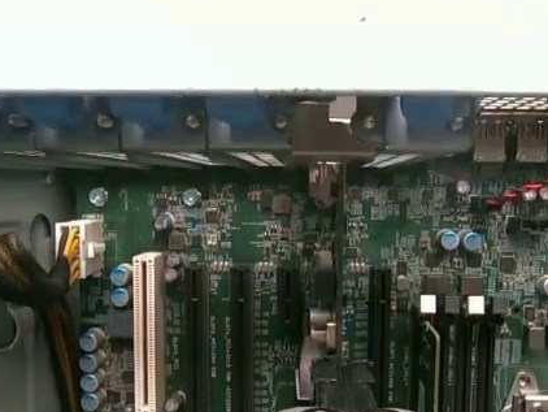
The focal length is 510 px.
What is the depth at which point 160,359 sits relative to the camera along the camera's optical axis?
0.228 meters

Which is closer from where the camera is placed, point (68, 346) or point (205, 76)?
point (205, 76)

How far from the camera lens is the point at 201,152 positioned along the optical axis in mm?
133

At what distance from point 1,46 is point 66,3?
12mm

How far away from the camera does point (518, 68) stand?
75 millimetres

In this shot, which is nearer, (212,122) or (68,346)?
(212,122)

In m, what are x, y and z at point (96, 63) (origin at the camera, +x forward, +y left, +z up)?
(0.080, 0.027, 0.022)

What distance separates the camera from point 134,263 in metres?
0.221

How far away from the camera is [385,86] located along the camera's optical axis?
7.7 centimetres

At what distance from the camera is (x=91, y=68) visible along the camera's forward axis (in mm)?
80

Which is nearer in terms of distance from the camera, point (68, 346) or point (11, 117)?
point (11, 117)

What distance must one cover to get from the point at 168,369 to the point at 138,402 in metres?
0.019

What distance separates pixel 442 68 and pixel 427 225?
0.157m

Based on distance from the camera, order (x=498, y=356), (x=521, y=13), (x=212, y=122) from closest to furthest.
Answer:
(x=521, y=13)
(x=212, y=122)
(x=498, y=356)

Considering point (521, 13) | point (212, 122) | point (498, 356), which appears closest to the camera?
point (521, 13)

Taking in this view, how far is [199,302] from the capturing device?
0.229 m

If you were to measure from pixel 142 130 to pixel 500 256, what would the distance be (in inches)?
6.73

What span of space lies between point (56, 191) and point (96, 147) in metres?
0.118

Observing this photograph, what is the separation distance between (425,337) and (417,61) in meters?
0.158

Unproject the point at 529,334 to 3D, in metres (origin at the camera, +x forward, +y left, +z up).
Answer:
(0.217, -0.113, -0.057)

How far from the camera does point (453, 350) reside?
221 millimetres

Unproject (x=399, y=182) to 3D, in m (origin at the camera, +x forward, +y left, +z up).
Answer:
(0.225, -0.056, 0.010)

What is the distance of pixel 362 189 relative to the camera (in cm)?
22.7
